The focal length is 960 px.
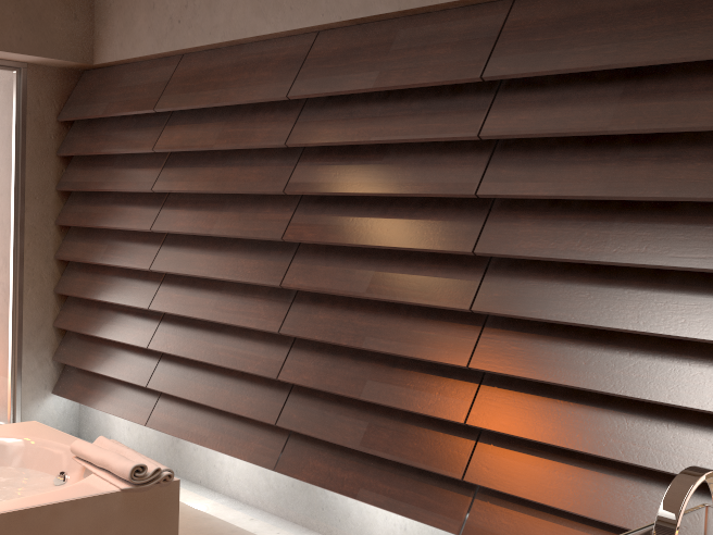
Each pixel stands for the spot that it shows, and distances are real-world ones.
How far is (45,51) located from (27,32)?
0.42 ft

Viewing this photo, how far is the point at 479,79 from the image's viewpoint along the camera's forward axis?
3.16m

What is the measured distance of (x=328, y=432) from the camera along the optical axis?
3.71 meters

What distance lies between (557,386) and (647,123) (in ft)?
2.84

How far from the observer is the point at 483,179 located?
3.18 metres

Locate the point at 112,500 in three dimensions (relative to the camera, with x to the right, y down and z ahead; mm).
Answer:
(-646, 618, 2535)

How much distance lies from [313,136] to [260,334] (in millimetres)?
911

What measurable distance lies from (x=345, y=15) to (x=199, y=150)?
1104mm

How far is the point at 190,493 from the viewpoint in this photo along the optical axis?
4.48 metres

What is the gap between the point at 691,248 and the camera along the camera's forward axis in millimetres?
2662

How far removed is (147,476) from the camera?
2577 millimetres

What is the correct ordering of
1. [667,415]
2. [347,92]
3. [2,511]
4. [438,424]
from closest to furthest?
[2,511] < [667,415] < [438,424] < [347,92]

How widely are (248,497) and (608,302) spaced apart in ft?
7.03

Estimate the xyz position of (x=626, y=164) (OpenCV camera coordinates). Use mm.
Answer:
(786, -299, 2831)

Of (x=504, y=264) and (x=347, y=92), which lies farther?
(x=347, y=92)

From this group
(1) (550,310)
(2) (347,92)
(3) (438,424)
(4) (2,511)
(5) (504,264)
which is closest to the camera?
(4) (2,511)

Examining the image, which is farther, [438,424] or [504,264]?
[438,424]

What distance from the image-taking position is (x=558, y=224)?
3.00 m

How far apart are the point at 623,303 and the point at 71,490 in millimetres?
1631

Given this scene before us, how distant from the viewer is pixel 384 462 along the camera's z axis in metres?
3.59

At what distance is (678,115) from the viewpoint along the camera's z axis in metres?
2.68

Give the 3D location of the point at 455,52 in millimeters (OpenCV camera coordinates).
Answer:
(338, -731, 3294)

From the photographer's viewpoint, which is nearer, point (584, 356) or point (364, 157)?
point (584, 356)
